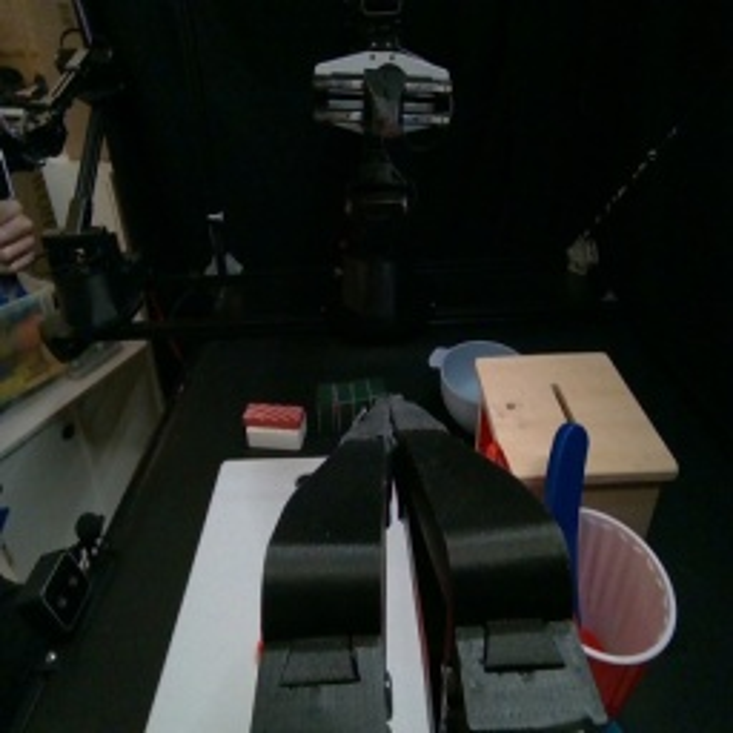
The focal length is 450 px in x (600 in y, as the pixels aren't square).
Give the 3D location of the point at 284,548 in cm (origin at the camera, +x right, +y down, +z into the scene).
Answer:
(-1.3, 2.3, 7.4)

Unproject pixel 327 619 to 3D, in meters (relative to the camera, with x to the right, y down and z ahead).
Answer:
(-0.006, 0.030, 0.071)

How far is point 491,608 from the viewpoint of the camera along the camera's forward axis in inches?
2.79

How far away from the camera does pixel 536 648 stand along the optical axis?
70 mm

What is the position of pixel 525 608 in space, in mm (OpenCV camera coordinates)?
(26, 29, 71)

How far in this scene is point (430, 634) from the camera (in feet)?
0.338

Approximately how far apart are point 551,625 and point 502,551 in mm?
11

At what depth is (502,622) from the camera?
0.234ft

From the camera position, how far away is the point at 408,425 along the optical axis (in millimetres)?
118

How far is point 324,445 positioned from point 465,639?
52.0 cm

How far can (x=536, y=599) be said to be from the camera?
7.1 centimetres

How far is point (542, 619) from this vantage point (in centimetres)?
7.1

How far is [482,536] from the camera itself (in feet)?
0.246

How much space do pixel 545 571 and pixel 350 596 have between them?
31mm

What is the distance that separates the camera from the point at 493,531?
0.076 m

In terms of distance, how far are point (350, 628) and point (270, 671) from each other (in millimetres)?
13
